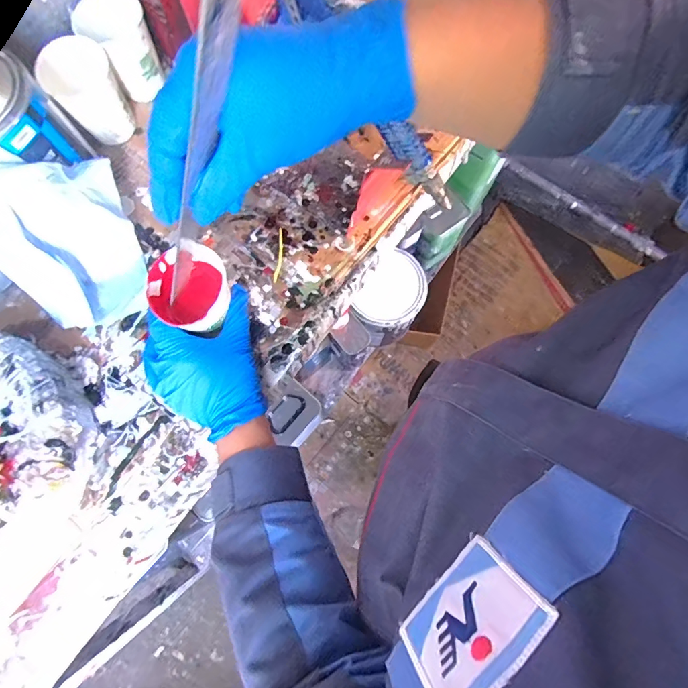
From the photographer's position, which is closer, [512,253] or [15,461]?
[15,461]

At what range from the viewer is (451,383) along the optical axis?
30.1 centimetres

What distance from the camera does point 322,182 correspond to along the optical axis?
1.612 feet

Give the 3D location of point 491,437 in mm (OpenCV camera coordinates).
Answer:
(90, 57, 260)

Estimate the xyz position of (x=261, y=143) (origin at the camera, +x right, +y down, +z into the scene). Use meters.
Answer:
(-0.046, -0.112, 0.236)

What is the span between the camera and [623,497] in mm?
186

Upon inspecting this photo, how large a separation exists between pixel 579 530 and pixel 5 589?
493 mm

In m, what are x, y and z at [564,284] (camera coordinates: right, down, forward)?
(0.726, -0.196, 1.399)

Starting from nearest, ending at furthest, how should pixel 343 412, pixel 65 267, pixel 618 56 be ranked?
1. pixel 618 56
2. pixel 65 267
3. pixel 343 412

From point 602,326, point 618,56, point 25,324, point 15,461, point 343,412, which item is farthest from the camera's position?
point 343,412

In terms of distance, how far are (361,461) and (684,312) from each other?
112.9cm

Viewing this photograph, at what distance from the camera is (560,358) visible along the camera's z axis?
0.27m

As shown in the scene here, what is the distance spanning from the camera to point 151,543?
1.379ft

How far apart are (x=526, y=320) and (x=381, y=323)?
2.507 ft

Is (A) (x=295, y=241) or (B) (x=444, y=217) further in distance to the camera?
(B) (x=444, y=217)

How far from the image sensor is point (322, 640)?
286 mm

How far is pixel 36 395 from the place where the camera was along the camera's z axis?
368 millimetres

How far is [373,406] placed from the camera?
131.2 cm

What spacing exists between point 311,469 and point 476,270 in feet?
2.75

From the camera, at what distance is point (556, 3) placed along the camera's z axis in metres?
0.21

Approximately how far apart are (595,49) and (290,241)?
0.32m

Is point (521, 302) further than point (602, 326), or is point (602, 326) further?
point (521, 302)
